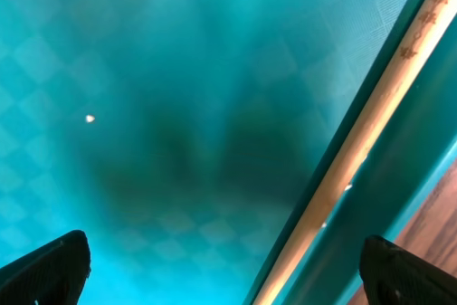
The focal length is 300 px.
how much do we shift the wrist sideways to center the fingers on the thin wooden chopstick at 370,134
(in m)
Right by 0.045 m.
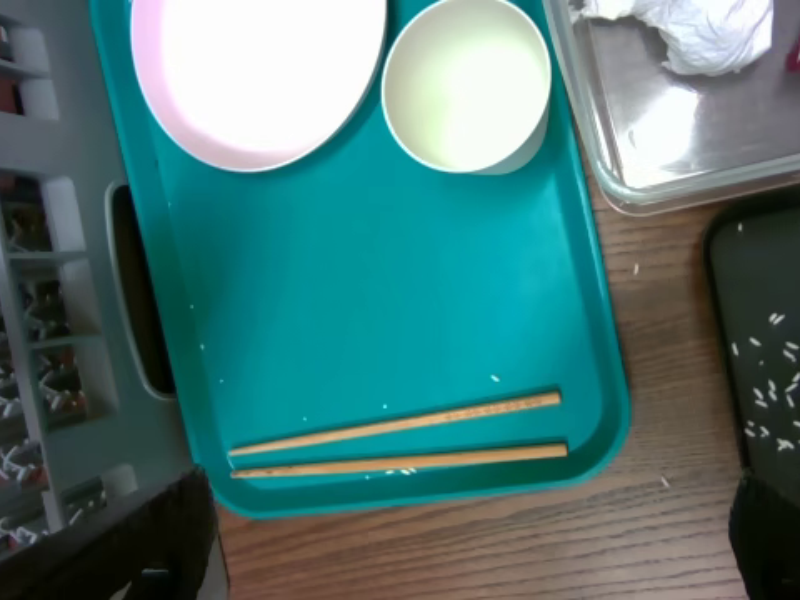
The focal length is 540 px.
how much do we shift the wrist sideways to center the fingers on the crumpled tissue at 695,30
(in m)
Right by 0.103 m.
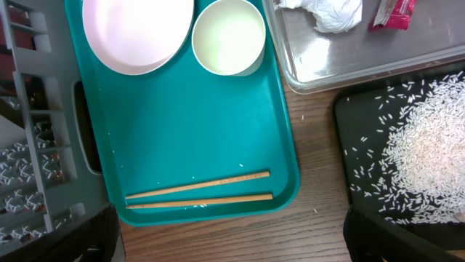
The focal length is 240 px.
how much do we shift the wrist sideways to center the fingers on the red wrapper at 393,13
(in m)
Right by 0.159 m.
